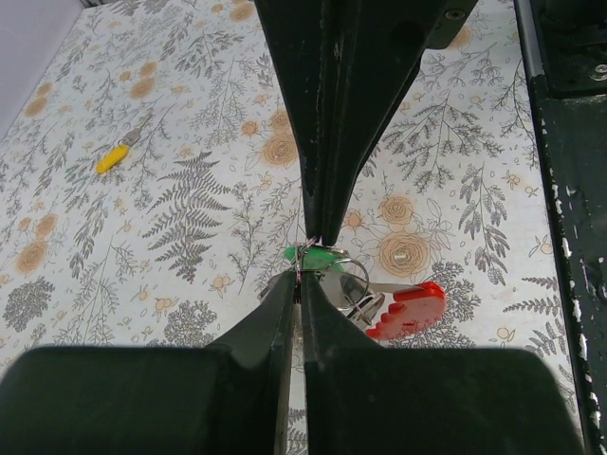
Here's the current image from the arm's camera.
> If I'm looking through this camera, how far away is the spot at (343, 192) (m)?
0.120 metres
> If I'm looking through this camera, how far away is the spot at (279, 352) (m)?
0.073 metres
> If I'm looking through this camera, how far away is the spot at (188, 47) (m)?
0.523 metres
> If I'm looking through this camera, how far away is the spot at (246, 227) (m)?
0.352 metres
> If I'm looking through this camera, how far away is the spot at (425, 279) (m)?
0.283 metres
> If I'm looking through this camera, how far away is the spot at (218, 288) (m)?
0.329 metres
